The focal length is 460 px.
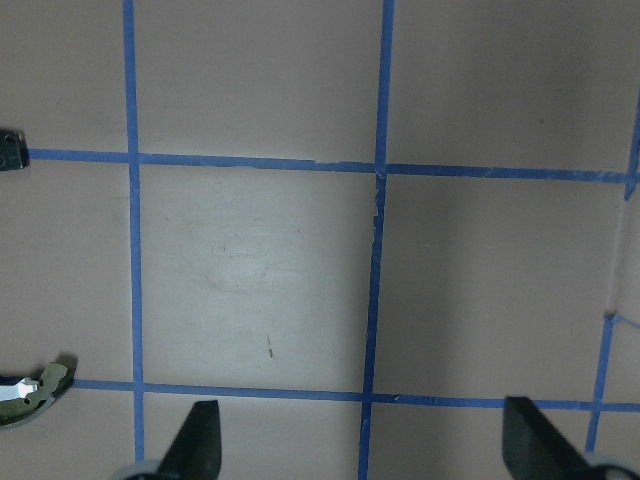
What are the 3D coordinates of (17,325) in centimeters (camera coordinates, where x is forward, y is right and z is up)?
(48.1, -32.0, -9.0)

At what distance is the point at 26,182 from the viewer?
455mm

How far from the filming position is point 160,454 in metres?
0.504

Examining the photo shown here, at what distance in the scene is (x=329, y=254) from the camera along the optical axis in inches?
18.25

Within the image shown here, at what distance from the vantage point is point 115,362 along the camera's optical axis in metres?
0.487

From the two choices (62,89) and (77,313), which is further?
(77,313)

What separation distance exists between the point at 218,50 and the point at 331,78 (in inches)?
4.27

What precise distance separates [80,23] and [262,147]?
20.2cm

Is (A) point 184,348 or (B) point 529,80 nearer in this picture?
(B) point 529,80

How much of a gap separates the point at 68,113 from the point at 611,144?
1.710 feet

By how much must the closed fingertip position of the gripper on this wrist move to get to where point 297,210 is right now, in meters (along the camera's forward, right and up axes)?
(0.296, -0.038, 0.087)

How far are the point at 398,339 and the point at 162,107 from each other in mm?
328

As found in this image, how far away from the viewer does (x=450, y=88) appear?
1.426 ft

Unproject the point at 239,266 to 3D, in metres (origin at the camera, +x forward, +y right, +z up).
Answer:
(0.467, -0.086, -0.028)

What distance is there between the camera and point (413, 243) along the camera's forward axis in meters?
0.461

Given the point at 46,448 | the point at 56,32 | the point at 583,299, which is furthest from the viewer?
the point at 46,448

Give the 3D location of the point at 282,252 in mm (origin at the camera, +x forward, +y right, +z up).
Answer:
(464, -42, -13)

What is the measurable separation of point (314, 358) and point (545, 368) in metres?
0.241

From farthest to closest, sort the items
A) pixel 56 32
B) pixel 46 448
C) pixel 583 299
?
pixel 46 448, pixel 583 299, pixel 56 32

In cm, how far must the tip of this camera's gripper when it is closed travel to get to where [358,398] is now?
34.8

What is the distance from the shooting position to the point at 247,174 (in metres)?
0.451

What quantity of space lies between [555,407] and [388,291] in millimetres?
219

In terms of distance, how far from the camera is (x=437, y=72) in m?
0.432

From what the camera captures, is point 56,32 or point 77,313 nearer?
point 56,32

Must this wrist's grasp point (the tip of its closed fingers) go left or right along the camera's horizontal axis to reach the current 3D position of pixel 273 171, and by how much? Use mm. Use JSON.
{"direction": "left", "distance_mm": 61}

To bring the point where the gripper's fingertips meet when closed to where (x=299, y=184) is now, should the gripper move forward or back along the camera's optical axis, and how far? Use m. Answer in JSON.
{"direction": "forward", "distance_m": 0.291}

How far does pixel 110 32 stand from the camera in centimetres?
42.9
